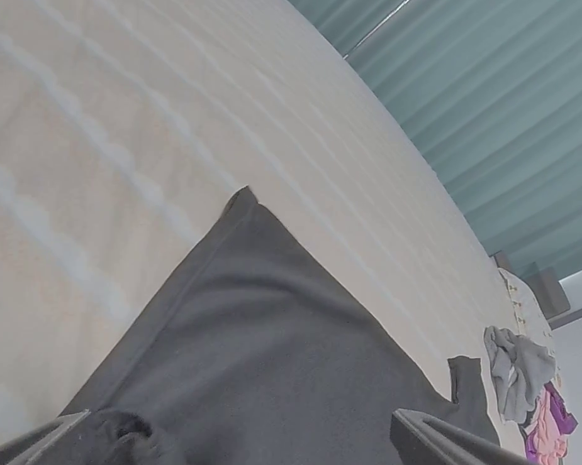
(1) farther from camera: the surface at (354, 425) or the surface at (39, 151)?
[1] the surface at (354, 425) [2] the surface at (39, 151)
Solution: [1] the surface at (354, 425)
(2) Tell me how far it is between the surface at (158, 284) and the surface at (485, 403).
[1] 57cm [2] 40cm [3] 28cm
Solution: [1] 57cm
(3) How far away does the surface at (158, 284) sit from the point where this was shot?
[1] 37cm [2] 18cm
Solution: [2] 18cm
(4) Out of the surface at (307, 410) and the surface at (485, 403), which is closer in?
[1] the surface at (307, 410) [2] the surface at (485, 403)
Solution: [1] the surface at (307, 410)
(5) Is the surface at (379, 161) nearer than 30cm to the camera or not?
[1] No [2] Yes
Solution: [1] No
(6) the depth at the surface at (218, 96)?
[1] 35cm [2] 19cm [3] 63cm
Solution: [1] 35cm
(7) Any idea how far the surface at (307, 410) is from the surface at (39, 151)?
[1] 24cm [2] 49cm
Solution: [1] 24cm
